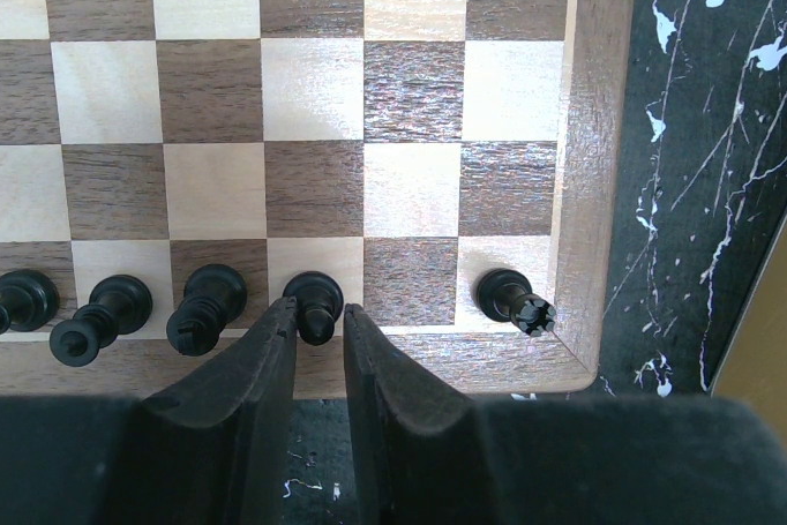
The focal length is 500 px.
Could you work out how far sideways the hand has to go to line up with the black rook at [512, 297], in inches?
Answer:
Right by 2.3 inches.
